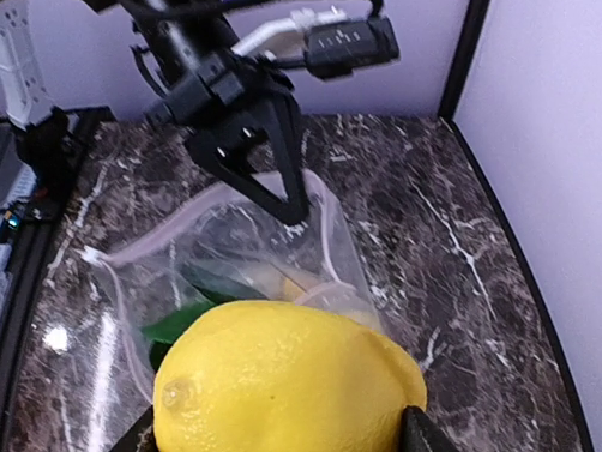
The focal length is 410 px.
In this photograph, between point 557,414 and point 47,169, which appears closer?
point 557,414

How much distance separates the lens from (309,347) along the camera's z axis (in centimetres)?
9.0

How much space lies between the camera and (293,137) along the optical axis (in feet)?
0.798

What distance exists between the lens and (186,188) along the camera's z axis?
62.6 cm

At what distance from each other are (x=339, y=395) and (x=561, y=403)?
1.709ft

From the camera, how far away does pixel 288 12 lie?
656mm

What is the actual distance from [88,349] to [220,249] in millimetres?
284

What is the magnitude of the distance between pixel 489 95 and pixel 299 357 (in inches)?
29.32

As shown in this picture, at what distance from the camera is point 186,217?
264mm

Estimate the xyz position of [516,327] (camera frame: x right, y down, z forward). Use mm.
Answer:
(299, 141, 505)

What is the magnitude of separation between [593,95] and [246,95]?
0.482 meters

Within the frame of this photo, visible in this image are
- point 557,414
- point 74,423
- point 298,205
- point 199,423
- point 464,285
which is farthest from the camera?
point 464,285

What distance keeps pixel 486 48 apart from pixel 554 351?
0.545m

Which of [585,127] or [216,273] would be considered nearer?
[216,273]

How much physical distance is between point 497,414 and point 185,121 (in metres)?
0.467

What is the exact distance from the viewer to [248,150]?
0.263 meters

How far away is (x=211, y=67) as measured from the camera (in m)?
0.205

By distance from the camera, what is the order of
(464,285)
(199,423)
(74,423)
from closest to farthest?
(199,423) < (74,423) < (464,285)

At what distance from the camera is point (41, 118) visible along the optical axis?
49.3cm

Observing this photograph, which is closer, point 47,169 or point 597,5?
point 597,5

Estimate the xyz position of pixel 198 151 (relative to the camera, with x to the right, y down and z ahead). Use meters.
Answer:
(-0.063, -0.046, 0.247)

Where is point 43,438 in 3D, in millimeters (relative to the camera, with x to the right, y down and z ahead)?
(-291, 245, 362)

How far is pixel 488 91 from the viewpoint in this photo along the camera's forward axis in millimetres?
689
